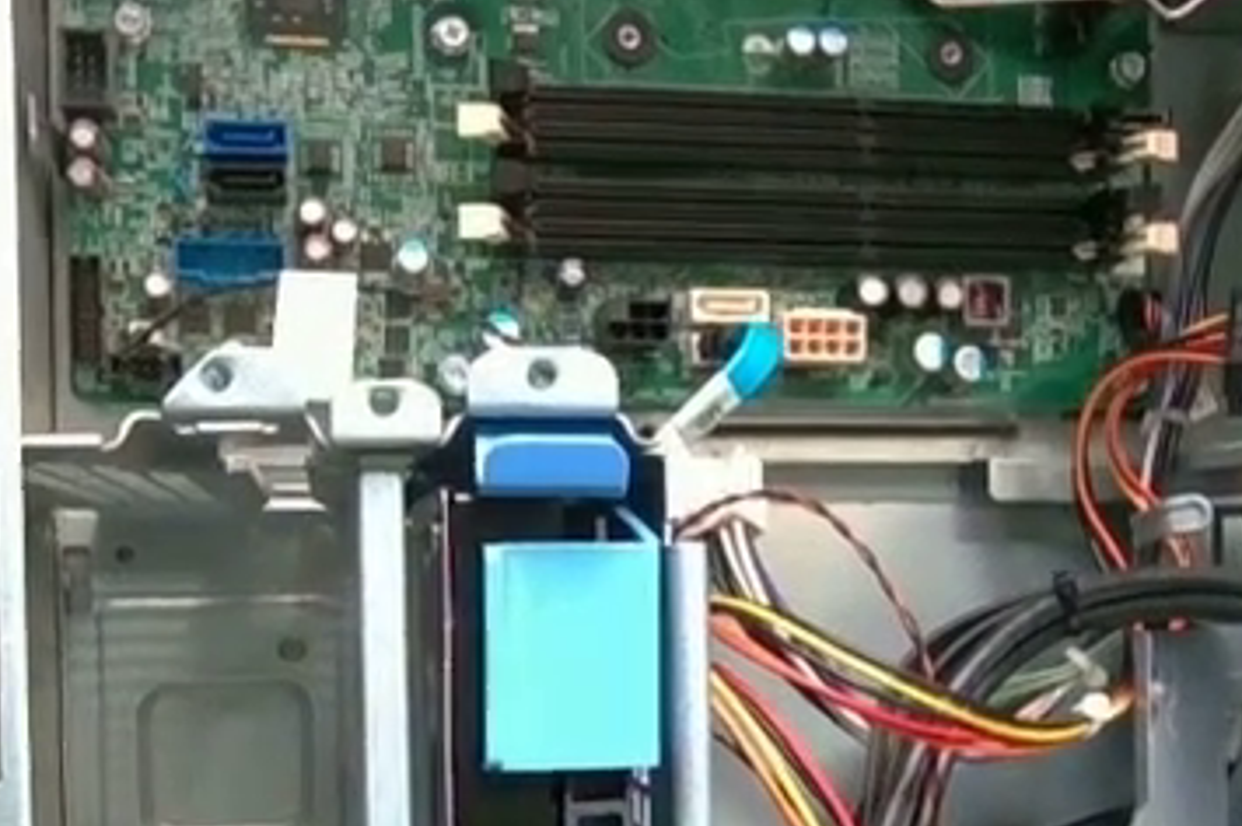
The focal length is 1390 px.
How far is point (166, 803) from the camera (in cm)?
30.2
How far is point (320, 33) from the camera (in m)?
0.289
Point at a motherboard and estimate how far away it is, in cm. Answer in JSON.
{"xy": [519, 33], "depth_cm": 29.5}
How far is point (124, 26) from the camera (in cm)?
28.2
